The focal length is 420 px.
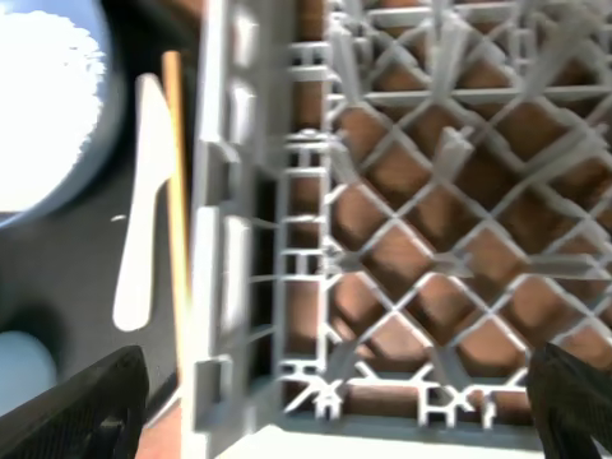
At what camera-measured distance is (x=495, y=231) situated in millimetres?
235

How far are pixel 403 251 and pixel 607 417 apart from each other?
19.6cm

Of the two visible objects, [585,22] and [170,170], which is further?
[170,170]

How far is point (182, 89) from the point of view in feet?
0.958

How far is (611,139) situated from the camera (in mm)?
229

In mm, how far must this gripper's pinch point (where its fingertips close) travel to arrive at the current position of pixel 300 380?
176

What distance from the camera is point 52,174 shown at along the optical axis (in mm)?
310

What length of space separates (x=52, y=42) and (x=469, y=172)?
1.031ft

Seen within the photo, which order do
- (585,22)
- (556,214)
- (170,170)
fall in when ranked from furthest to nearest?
(170,170) → (556,214) → (585,22)

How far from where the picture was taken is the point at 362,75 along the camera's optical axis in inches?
10.26

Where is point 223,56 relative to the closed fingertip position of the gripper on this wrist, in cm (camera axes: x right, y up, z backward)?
(-4.4, 11.2, -9.3)

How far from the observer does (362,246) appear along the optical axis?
0.266m

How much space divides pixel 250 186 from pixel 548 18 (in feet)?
0.677

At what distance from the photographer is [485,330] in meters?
0.245

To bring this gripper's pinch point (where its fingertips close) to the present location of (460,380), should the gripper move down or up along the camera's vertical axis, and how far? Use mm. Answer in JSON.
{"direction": "down", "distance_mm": 30}

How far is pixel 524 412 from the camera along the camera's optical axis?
0.772 ft

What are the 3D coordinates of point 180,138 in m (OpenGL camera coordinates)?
(-0.084, 0.061, -0.286)

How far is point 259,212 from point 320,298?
65mm

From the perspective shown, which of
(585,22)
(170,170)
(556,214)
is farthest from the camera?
(170,170)

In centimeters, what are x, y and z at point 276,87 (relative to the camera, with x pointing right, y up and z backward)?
(-1.7, 8.4, -24.6)

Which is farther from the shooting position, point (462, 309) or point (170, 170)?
point (170, 170)

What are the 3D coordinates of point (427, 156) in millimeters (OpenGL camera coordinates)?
(78, 47, -259)

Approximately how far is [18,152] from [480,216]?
327 mm

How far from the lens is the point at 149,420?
28.0cm

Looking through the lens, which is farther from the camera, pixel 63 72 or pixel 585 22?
pixel 63 72

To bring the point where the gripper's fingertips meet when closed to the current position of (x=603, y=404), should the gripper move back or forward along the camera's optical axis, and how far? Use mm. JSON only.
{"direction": "back", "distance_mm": 28}

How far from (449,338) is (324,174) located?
12.9 centimetres
